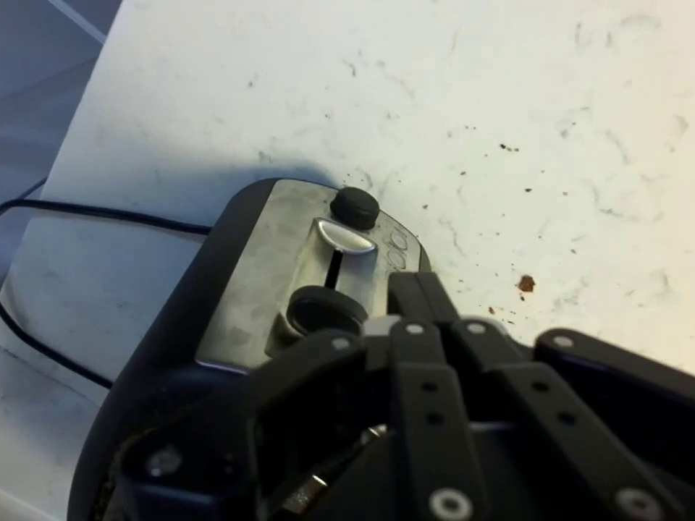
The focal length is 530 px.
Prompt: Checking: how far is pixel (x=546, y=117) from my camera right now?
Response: That's 31.2 cm.

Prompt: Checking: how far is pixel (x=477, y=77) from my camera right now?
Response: That's 30.5 cm.

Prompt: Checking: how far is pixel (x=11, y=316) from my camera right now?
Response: That's 45.8 cm.

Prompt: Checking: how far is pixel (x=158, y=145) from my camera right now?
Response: That's 35.2 cm.

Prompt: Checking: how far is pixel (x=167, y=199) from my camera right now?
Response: That's 37.4 cm.

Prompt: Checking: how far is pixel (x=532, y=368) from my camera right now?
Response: That's 10.5 cm.

